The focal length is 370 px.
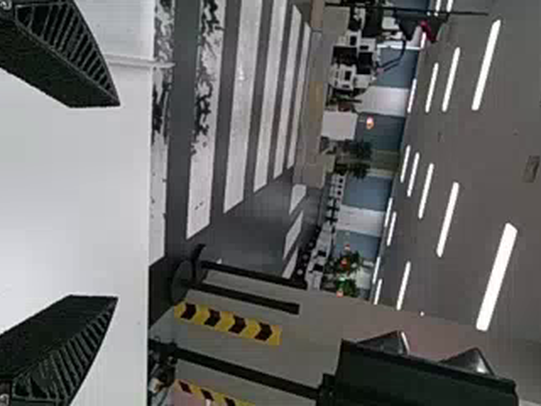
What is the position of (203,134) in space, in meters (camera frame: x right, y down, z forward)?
(-0.490, -0.501, 2.652)

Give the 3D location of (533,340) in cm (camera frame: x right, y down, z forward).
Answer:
(211.0, 111.1, 306.3)

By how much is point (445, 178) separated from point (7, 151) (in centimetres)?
739.2

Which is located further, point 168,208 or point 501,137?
point 501,137

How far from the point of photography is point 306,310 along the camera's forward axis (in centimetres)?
283.8

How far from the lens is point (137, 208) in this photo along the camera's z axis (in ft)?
2.060

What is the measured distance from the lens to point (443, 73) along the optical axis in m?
8.709

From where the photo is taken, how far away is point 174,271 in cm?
256.2

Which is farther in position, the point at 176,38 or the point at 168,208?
the point at 168,208

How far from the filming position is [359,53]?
29.647 ft

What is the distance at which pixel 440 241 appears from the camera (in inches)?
248.96

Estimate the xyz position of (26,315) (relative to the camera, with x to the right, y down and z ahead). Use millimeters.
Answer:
(-300, 138, 430)

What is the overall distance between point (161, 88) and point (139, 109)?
1.541m

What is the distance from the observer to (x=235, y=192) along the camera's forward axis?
362.9cm

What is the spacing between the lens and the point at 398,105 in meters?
13.539

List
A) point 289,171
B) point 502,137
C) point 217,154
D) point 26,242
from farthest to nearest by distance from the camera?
point 289,171 > point 502,137 > point 217,154 > point 26,242

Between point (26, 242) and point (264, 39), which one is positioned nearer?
point (26, 242)

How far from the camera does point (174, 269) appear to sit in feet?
8.418

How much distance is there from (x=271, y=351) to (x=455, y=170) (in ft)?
16.808

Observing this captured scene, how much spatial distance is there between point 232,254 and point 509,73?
4048 millimetres

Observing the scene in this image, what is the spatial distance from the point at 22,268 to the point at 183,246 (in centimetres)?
226.4

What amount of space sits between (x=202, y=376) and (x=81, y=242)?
2.536m

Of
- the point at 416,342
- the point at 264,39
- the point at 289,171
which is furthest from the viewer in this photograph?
the point at 289,171
